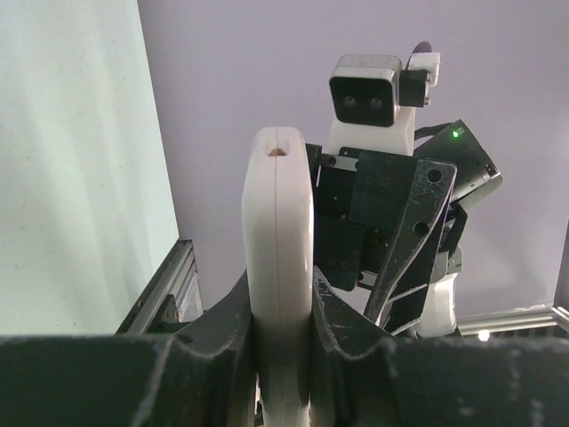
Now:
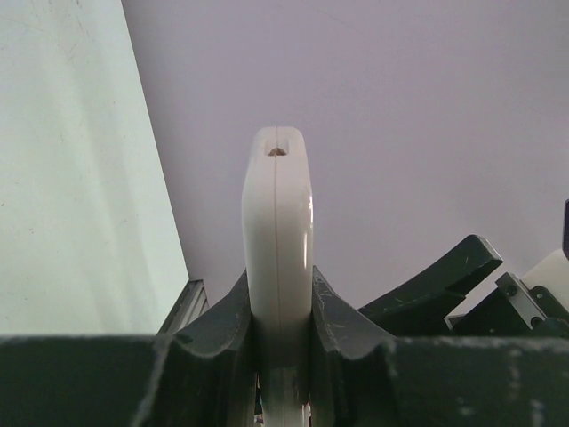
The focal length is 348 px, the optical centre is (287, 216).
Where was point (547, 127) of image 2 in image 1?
[546, 115]
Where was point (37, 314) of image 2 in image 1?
[33, 247]
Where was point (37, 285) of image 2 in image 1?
[33, 217]
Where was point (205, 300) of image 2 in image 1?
[193, 260]
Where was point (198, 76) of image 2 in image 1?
[202, 25]
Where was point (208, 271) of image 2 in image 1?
[197, 232]
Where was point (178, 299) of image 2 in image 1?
[167, 255]
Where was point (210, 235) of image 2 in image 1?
[202, 194]
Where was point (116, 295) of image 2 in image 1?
[110, 241]
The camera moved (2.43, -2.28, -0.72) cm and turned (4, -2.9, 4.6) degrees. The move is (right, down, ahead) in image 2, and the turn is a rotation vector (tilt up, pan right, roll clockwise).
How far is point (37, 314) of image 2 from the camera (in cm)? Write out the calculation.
Same point in image 1: (33, 247)
Lens distortion: small
Corrected for the turn = (33, 247) rotated by (-4, 2.9, -4.6) degrees = (61, 289)
Parallax in y = 289 − 314 = -25 px
Pixels from centre = 289 − 216 = 73 px
Depth = (focal length × move down − pixels from centre × move ahead) / parallax = (348 × (-2.28) − 73 × (-0.72)) / (-25) = (-793.44 − (-52.56)) / (-25) = -740.88 / (-25) = 29.6 cm
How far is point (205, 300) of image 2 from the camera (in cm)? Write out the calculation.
Same point in image 1: (193, 260)
Lens distortion: small
Corrected for the turn = (193, 260) rotated by (-4, 2.9, -4.6) degrees = (215, 291)
Parallax in x = 215 − 205 = 10 px
Pixels from centre = 215 − 287 = -72 px
Depth = (focal length × move right − pixels from centre × move ahead) / parallax = (348 × 2.43 − (-72) × (-0.72)) / 10 = (845.64 − 51.84) / 10 = 793.8 / 10 = 79.4 cm
